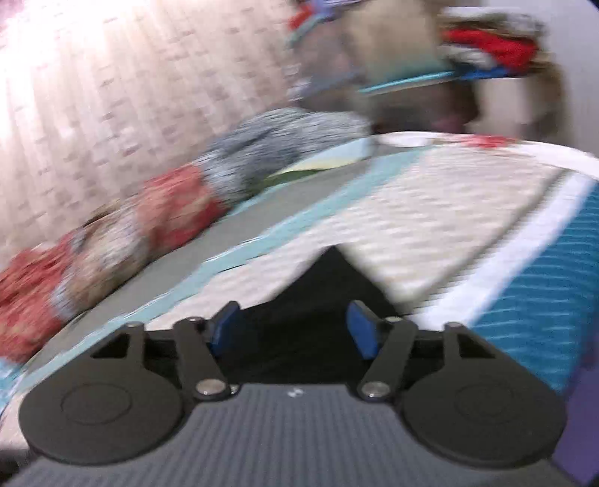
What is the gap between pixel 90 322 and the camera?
589 millimetres

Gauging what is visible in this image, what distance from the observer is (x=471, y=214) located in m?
0.275

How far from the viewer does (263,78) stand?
1.222 meters

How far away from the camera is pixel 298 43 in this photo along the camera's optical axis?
44.67 inches

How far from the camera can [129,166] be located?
1185mm

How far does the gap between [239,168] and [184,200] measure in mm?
177

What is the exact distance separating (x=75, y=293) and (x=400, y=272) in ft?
2.921

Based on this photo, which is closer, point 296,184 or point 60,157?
point 296,184

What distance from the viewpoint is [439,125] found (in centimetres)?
58.9

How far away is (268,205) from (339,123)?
311 mm

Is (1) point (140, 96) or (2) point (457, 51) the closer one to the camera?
(2) point (457, 51)

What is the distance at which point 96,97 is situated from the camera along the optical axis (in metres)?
1.000

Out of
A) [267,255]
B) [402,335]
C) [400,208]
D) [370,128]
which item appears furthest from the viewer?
[370,128]

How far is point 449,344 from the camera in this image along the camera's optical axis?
0.232 ft

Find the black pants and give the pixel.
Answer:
(321, 295)

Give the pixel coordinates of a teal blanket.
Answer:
(542, 292)

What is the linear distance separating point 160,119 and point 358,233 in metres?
1.226

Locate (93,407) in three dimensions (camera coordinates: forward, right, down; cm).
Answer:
(4.0, -4.3, 3.6)

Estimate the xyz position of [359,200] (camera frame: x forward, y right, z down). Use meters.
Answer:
(0.455, 0.109, -0.067)
